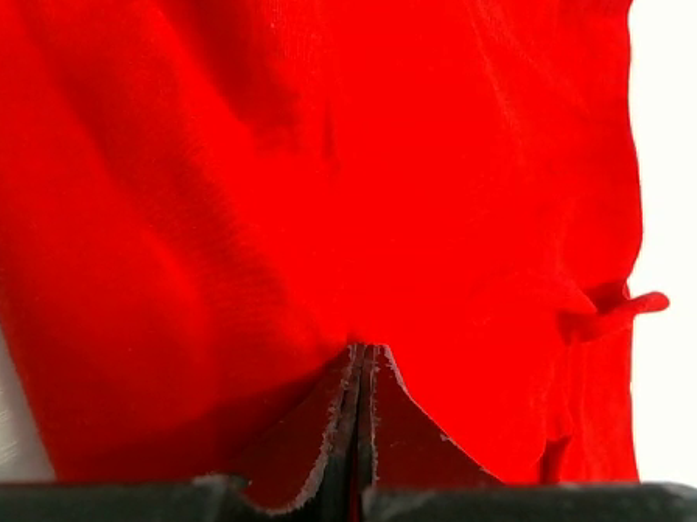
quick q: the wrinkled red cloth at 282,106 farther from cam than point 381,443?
Yes
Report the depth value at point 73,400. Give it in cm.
About 10.2 centimetres
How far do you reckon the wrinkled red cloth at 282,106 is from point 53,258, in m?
About 0.051 metres
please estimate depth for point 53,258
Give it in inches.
About 3.9 inches
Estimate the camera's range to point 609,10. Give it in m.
About 0.227 metres
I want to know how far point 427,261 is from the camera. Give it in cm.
About 16.3 centimetres
